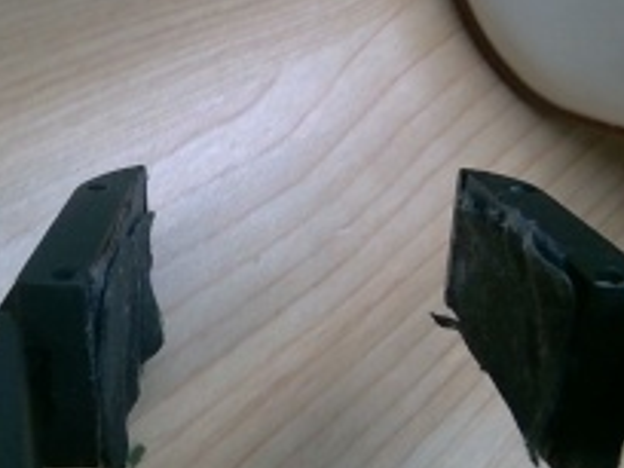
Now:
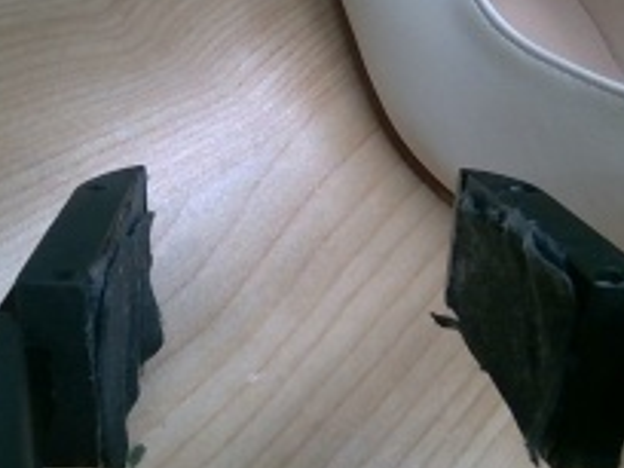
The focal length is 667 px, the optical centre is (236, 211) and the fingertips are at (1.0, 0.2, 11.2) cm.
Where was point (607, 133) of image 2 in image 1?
out of view
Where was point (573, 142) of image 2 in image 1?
out of view
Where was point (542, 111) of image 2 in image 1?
out of view
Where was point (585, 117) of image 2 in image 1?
out of view
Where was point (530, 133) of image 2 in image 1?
[622, 18]
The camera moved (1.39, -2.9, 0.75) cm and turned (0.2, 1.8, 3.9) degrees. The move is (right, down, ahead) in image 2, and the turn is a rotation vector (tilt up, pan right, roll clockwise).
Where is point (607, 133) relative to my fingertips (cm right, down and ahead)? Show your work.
In image 1: out of view, so can't triangulate
Estimated depth ≈ 12.0 cm
Right of the camera = (x − centre x) × depth / focal length = (607 − 236) × 12.0 / 667 = 6.7 cm
Down from the camera = (y − centre y) × depth / focal length = (133 − 211) × 12.0 / 667 = -1.4 cm
Offset = (right, down, depth) − fingertips = (6.7, -1.4, 12.0) − (1.0, 0.2, 11.2) = (5.7, -1.6, 0.8) cm
If I closed now, would that point be between the fingertips? no
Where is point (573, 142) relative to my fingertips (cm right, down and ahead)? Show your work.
In image 1: out of view, so can't triangulate
Estimated depth ≈ 12.5 cm
Right of the camera = (x − centre x) × depth / focal length = (573 − 236) × 12.5 / 667 = 6.3 cm
Down from the camera = (y − centre y) × depth / focal length = (142 − 211) × 12.5 / 667 = -1.3 cm
Offset = (right, down, depth) − fingertips = (6.3, -1.3, 12.5) − (1.0, 0.2, 11.2) = (5.3, -1.5, 1.3) cm
If I closed now, would that point be between the fingertips? no
